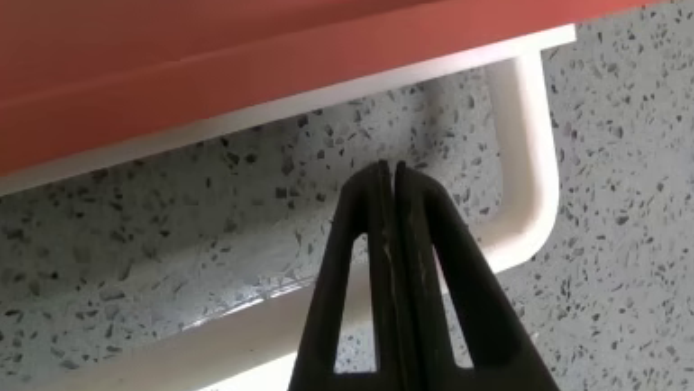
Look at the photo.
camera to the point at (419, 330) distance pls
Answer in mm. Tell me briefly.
I'd say 83 mm.
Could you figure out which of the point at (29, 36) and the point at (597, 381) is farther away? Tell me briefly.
The point at (597, 381) is further.
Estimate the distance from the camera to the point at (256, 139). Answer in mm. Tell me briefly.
Maybe 156 mm.
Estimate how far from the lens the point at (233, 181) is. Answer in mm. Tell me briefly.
Maybe 155 mm.
